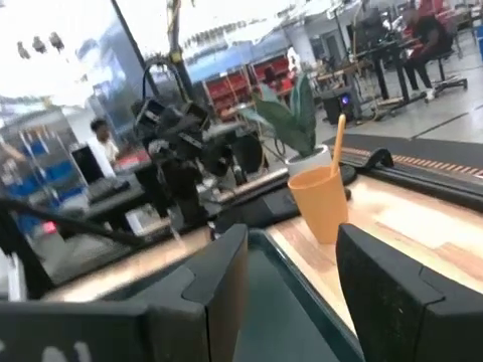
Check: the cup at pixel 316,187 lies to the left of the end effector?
No.

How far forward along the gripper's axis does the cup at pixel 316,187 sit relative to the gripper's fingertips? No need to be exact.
35 centimeters.

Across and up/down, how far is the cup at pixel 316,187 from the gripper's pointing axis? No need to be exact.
7 centimeters to the right, 12 centimeters down.

